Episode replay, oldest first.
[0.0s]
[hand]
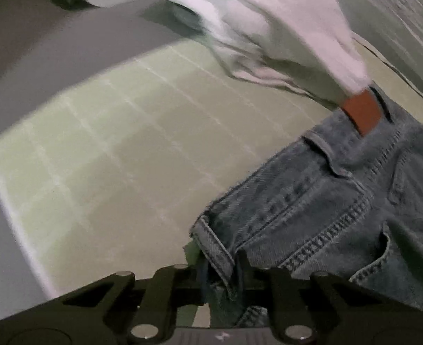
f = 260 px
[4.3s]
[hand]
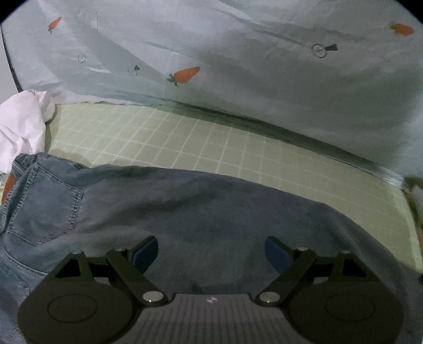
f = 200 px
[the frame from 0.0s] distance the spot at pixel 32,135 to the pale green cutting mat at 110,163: 8.8 cm.
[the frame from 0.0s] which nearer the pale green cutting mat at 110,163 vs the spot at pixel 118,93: The pale green cutting mat at 110,163.
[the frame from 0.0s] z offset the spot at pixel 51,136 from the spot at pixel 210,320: 5.4 cm.
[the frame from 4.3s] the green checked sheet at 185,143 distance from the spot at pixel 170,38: 21.6 cm.
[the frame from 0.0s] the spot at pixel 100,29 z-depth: 29.1 cm.
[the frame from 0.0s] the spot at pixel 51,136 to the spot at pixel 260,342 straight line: 21.8 cm.
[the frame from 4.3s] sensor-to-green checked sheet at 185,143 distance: 37.3 cm.
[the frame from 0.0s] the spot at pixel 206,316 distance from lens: 13.9 cm.
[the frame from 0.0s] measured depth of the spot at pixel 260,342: 5.2 cm.
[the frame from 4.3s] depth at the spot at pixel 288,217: 29.3 cm.
